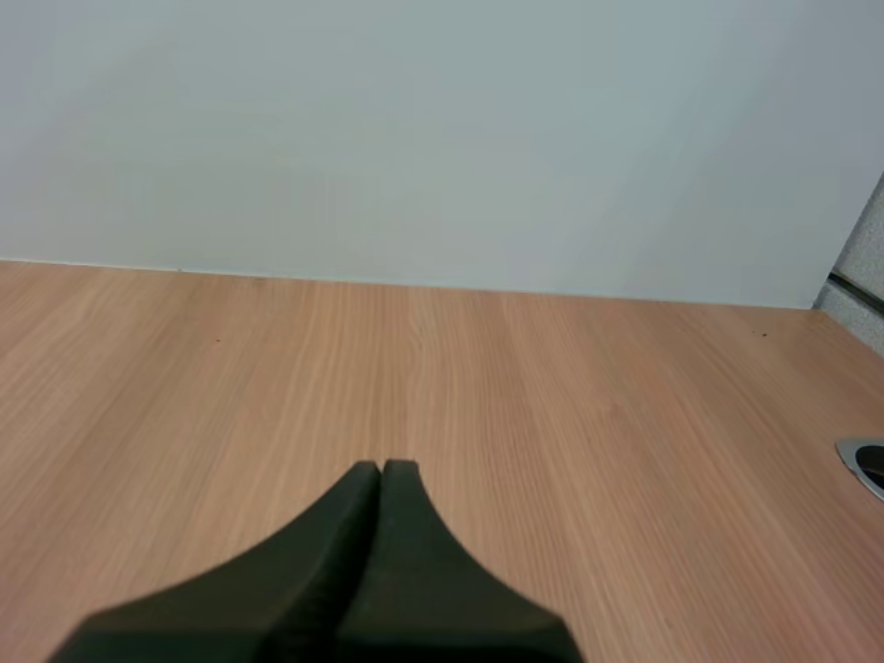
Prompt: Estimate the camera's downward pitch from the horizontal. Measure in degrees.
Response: 32

